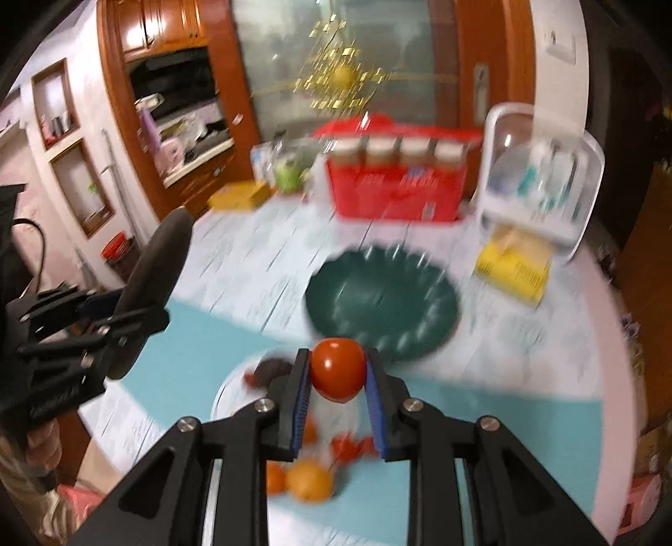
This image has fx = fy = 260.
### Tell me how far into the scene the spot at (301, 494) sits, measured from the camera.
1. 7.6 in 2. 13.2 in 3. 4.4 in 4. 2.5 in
1

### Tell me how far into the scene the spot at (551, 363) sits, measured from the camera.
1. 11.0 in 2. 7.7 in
1

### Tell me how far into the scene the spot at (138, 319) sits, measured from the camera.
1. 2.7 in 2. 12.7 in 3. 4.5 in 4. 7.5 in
3

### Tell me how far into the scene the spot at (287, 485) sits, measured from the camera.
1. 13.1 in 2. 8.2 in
2

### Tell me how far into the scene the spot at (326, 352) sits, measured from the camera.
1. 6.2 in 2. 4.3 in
2

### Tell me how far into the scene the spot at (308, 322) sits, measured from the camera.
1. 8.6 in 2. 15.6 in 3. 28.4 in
2

